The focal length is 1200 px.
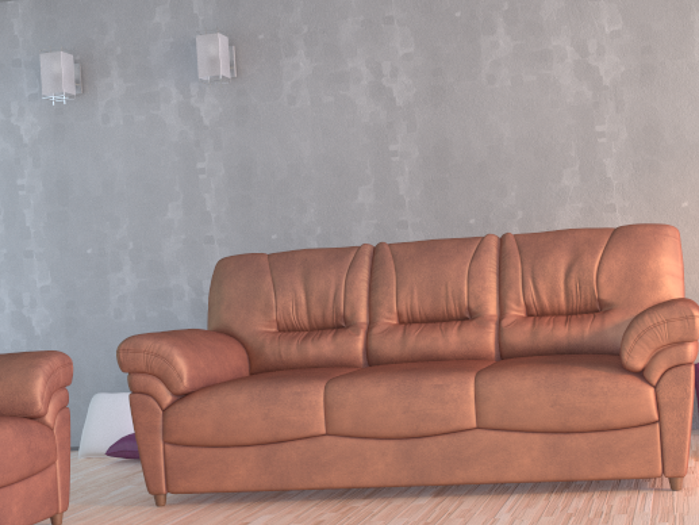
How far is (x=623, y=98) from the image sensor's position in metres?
5.81

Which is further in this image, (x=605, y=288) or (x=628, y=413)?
(x=605, y=288)

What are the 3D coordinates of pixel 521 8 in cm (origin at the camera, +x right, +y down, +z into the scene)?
(86, -127, 595)

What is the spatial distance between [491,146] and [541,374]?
2039mm

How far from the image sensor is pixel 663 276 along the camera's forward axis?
4768 mm

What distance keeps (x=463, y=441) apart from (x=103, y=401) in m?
2.65

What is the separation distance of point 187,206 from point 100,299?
70 cm

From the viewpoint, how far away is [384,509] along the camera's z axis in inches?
165

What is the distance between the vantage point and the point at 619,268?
4.81m

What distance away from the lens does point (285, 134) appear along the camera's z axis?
20.6ft

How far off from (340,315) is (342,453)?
0.87 m

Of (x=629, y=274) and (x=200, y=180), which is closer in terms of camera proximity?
(x=629, y=274)

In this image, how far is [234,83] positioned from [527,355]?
95.9 inches

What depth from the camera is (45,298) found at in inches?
262

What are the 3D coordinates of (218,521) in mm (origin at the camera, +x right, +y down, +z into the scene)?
(-452, 898, 4206)

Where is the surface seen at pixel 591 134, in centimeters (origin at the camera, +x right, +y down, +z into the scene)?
(119, -63, 585)

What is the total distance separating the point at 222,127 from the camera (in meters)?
6.38

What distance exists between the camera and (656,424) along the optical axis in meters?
4.08

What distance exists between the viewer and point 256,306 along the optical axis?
522 centimetres

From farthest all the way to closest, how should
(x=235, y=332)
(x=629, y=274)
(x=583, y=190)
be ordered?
(x=583, y=190) → (x=235, y=332) → (x=629, y=274)

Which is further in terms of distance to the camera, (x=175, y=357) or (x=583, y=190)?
(x=583, y=190)

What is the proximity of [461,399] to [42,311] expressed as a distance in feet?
10.4

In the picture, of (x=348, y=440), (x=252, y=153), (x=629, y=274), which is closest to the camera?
(x=348, y=440)
